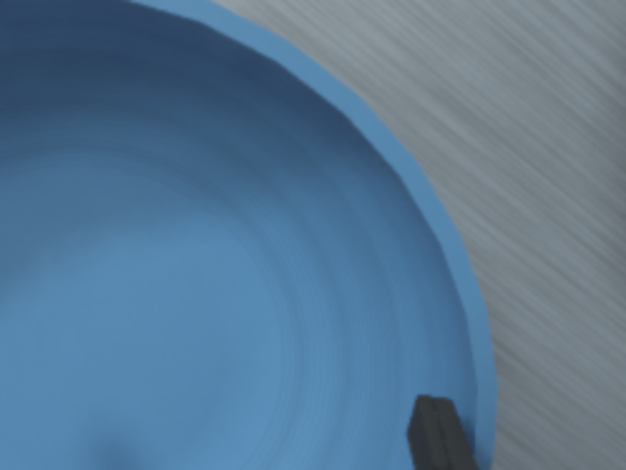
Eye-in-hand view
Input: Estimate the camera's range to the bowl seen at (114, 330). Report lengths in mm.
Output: 154mm
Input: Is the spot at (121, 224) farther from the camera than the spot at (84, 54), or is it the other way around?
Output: The spot at (121, 224)
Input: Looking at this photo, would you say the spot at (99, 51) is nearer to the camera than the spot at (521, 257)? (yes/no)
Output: Yes
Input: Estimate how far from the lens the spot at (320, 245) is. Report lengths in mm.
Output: 146mm
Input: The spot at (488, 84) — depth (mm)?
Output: 155mm
